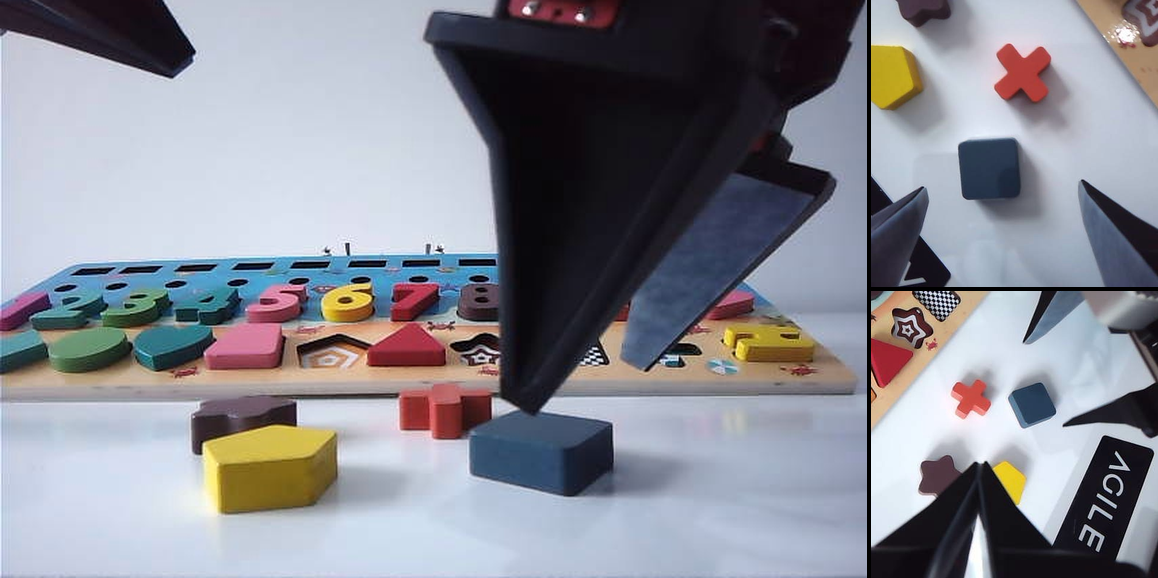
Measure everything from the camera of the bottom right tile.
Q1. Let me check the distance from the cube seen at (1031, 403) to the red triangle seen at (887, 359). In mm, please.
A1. Just about 142 mm.

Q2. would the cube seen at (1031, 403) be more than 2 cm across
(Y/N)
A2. Y

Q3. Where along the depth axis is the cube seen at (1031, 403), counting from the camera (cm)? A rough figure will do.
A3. That's 33 cm.

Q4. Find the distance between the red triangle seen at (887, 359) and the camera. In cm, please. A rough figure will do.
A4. Somewhere near 29 cm.

